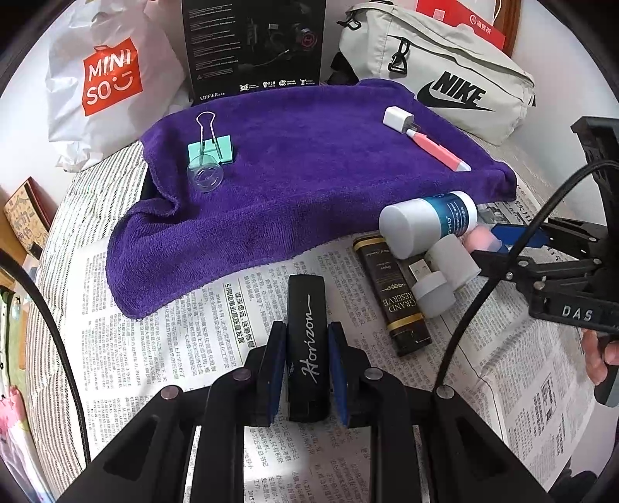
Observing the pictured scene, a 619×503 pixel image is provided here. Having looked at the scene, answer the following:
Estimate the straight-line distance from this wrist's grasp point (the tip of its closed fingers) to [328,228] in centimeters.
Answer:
6.3

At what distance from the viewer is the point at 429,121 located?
0.24m

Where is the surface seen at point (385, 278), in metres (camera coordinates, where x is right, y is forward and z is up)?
(0.047, 0.135, -0.006)

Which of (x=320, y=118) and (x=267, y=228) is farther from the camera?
(x=320, y=118)

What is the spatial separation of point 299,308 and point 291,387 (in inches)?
1.62

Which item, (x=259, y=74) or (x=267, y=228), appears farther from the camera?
(x=259, y=74)

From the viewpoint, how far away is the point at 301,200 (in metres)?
0.13

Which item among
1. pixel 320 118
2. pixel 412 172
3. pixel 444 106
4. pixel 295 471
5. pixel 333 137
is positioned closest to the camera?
pixel 295 471

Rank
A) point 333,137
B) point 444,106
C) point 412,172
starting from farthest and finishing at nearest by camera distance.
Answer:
point 444,106, point 333,137, point 412,172

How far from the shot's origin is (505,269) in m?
0.11

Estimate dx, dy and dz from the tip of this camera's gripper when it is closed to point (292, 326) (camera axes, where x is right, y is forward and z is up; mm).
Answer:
(-6, -13, 6)

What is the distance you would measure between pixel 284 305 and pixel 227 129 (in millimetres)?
217

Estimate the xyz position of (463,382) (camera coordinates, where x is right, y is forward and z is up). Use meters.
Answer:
(0.094, 0.107, -0.068)

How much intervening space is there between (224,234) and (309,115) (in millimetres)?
218

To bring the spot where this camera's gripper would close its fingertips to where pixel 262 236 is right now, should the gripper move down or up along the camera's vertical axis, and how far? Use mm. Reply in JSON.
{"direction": "up", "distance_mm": 53}

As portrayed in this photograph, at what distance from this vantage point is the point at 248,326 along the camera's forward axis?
129mm

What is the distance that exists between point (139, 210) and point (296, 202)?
3.92 inches

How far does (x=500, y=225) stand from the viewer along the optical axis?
158 millimetres

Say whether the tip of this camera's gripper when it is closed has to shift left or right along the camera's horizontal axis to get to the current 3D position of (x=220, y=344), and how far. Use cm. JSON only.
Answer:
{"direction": "left", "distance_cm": 4.7}

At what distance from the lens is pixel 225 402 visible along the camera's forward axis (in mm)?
64

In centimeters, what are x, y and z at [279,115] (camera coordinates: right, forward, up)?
(-3.2, 24.3, 18.5)

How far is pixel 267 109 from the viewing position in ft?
0.78

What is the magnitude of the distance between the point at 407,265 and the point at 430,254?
1.7cm

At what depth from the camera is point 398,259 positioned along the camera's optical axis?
0.482ft

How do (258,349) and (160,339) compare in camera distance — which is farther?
(160,339)

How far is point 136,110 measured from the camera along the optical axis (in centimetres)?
20.0

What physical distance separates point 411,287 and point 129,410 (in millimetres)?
191
